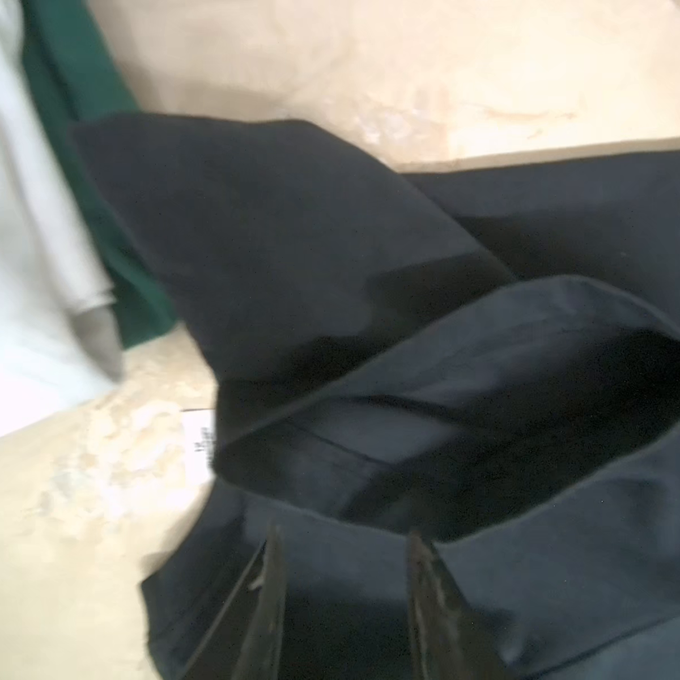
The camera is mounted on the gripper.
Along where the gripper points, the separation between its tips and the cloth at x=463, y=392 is 6.6 centimeters.
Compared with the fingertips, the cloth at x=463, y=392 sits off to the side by 4.8 centimeters to the right.
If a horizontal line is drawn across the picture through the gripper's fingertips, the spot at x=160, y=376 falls above it.
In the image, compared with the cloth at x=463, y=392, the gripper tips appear lower.
